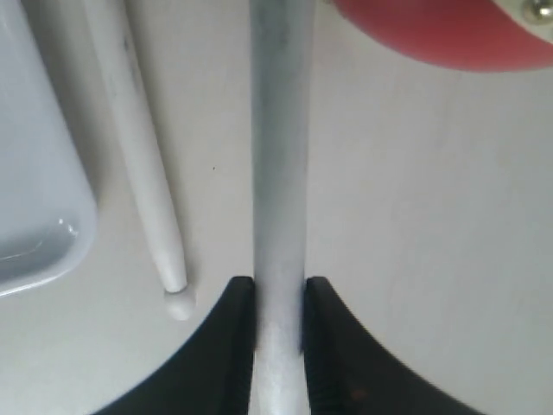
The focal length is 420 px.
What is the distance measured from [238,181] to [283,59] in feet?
0.338

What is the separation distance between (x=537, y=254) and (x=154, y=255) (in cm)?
22.7

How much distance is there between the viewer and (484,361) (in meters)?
0.285

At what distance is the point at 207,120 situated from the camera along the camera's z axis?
0.181 m

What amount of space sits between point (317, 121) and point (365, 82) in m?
0.028

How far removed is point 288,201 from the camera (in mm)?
110

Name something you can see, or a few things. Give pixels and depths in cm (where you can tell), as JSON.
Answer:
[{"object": "loose drumstick", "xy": [139, 156], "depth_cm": 17.7}, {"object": "drum", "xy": [449, 35]}]

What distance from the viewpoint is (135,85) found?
167mm

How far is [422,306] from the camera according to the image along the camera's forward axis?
25.3cm

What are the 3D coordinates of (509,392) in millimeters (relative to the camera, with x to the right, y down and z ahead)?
(165, 141, 304)

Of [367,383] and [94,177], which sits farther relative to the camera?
[94,177]

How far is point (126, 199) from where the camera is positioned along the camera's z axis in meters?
0.184

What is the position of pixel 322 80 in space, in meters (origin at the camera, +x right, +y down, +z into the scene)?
(0.021, -0.049, 0.189)

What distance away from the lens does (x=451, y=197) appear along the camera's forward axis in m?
0.231

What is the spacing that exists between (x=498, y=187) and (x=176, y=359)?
214 mm

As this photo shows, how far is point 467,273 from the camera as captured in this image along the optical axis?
0.833 feet

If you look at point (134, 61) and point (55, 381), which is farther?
point (55, 381)

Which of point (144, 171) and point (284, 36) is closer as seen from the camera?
point (284, 36)
